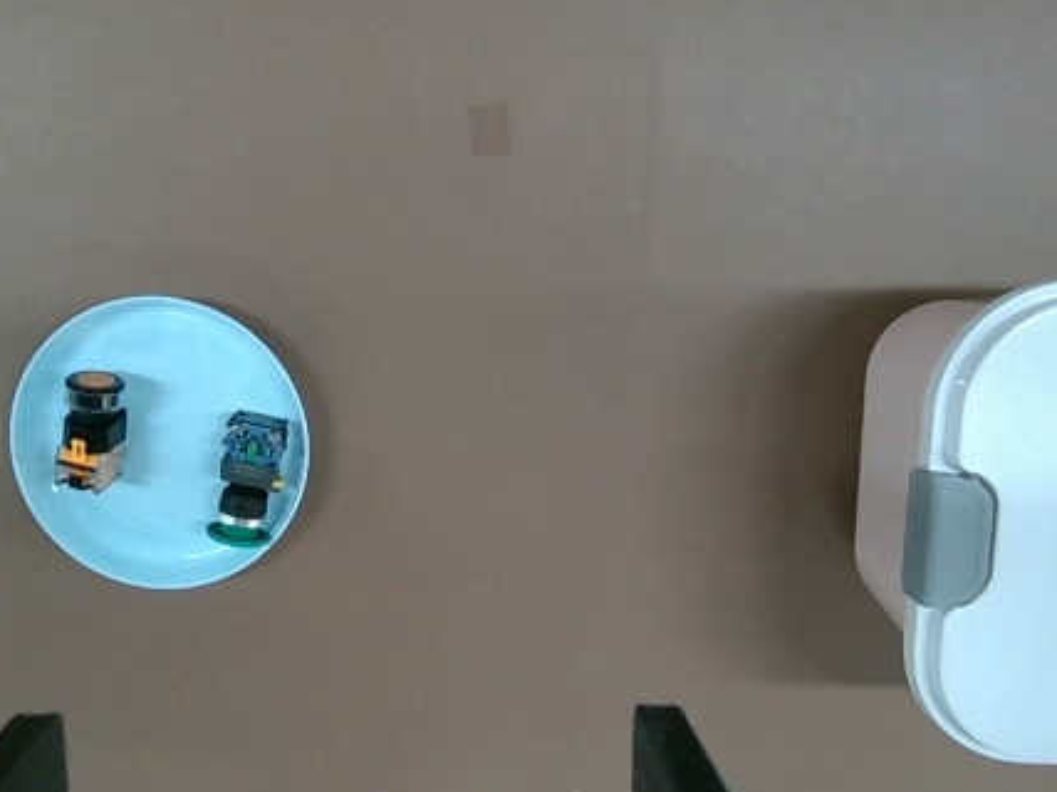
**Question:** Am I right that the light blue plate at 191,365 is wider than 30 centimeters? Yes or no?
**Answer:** No.

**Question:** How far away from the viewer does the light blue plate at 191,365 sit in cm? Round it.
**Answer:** About 59 centimeters.

